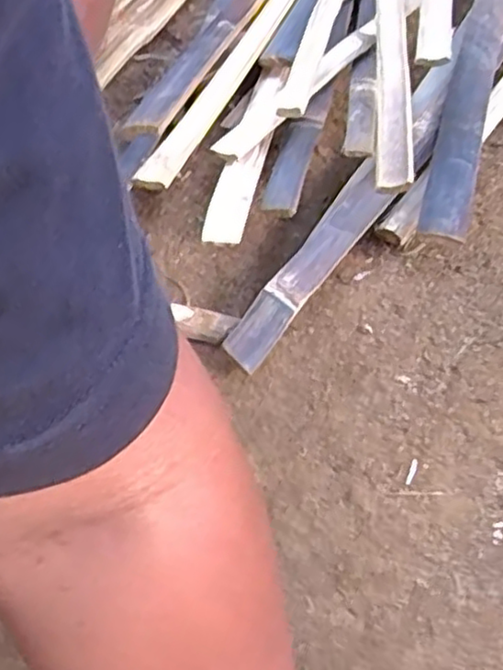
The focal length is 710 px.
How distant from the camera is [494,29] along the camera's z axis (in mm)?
685

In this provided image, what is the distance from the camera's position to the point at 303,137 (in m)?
0.581

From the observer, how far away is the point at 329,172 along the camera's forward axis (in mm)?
651

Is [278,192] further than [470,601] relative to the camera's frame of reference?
Yes

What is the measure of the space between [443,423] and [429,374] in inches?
1.69

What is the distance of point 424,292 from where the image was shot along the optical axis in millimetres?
547

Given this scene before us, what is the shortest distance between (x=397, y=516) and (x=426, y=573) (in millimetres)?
38

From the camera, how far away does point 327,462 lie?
18.58 inches

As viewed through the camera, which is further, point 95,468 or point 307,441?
point 307,441

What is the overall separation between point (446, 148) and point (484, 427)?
0.252m

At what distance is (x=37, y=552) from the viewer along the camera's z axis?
0.207 meters

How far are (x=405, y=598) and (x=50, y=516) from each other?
11.32 inches

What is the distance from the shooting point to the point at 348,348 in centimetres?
52.6

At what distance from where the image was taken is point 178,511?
0.662 feet

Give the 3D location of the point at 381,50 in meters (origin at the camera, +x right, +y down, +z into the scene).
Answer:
(0.115, -0.251, 0.616)

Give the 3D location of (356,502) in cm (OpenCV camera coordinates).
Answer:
(6.8, 10.7, 45.1)

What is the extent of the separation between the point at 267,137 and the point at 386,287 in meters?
0.154

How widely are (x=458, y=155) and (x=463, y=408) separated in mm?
227

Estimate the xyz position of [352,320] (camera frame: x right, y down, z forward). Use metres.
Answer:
(0.077, -0.011, 0.539)

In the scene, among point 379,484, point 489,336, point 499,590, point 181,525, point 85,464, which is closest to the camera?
point 85,464

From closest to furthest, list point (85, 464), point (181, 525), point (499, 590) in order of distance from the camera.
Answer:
point (85, 464), point (181, 525), point (499, 590)

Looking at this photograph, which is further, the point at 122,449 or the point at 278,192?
the point at 278,192

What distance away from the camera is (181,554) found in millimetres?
204
